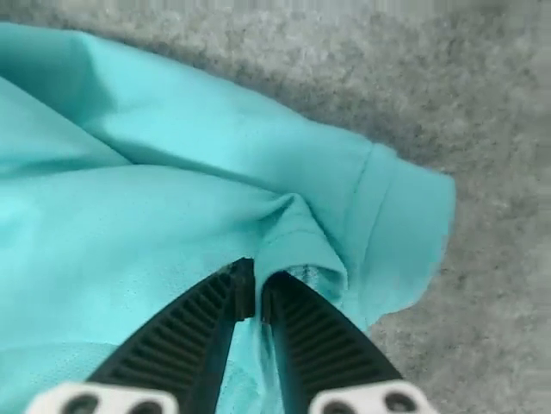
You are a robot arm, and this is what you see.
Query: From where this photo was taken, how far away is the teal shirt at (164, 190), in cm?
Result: roughly 13.0 centimeters
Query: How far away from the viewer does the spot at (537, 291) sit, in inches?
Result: roughly 6.2 inches
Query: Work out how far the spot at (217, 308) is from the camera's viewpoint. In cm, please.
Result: roughly 10.6 centimeters
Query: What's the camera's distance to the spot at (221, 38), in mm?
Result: roughly 127 millimeters
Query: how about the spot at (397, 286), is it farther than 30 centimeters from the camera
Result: no
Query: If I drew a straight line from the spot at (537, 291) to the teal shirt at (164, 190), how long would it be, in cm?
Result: roughly 15.0 centimeters
